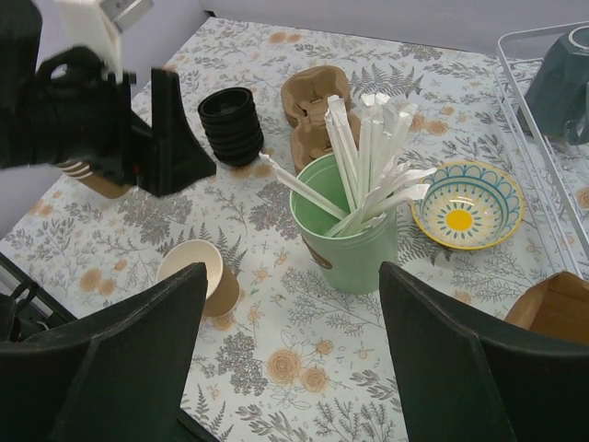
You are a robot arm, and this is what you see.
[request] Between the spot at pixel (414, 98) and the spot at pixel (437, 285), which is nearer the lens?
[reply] spot at pixel (437, 285)
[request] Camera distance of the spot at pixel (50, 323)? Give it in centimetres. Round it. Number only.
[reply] 56
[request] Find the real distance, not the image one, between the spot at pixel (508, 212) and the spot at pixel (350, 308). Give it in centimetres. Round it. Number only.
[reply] 22
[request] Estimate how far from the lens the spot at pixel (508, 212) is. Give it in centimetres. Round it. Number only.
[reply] 42
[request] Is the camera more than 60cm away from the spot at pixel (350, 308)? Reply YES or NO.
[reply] NO
